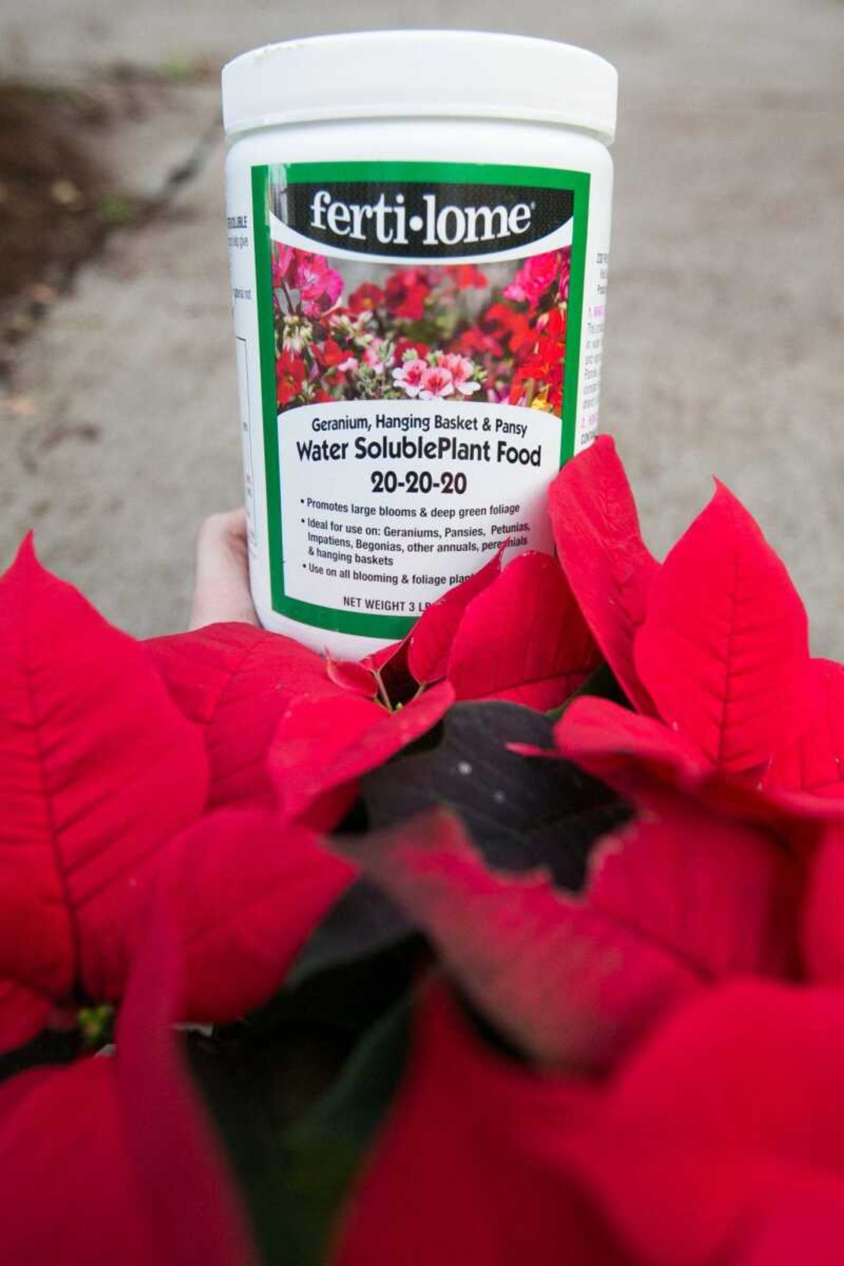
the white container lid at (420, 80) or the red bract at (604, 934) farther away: The white container lid.
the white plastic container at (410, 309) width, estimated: 12 cm.
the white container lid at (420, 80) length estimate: 12 cm.
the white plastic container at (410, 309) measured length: 20 cm.
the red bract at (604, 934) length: 9 cm.
